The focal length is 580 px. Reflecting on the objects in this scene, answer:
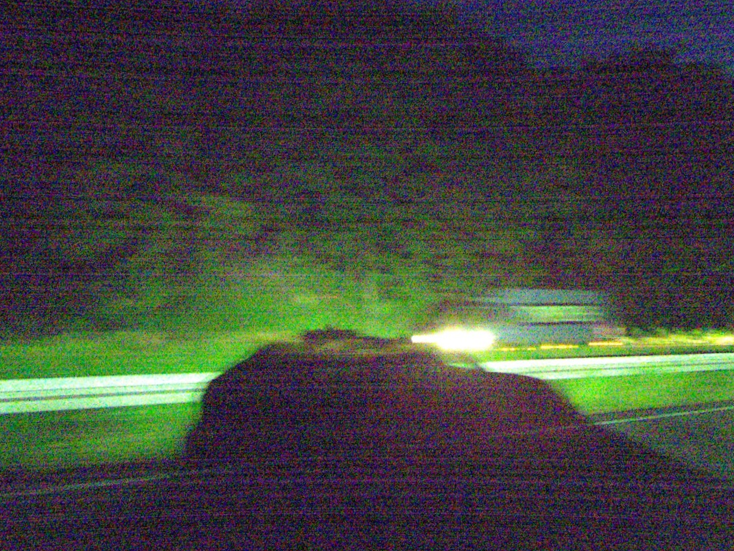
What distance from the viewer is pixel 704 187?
121ft

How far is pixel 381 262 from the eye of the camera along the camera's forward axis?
92.4ft

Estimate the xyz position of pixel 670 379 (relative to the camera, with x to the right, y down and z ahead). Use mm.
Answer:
(5227, 1716, 9929)

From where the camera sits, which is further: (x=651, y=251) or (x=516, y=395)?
(x=651, y=251)

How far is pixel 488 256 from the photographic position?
3251 centimetres

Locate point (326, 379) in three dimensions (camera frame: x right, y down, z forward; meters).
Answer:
(-0.49, 1.21, 7.06)

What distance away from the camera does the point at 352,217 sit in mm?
25264

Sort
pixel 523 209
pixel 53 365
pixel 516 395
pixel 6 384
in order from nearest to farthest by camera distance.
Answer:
pixel 6 384 < pixel 53 365 < pixel 516 395 < pixel 523 209

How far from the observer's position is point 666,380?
384 inches

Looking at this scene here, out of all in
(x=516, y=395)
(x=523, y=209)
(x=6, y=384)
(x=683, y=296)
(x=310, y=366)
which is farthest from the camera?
(x=683, y=296)

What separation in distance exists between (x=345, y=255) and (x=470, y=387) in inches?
775

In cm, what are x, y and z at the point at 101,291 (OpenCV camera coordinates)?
(-1106, 63, 2439)

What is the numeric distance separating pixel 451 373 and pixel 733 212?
121ft

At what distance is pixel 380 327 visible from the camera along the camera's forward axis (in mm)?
29470

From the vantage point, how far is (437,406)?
7938mm

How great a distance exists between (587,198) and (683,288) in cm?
1948

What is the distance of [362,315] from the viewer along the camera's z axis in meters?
30.6

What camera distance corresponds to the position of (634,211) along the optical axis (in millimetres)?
35895

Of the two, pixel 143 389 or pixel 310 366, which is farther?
pixel 310 366

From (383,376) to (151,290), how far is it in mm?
19012

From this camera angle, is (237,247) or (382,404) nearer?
(382,404)

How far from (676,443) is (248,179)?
22898 millimetres

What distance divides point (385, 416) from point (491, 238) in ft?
67.9
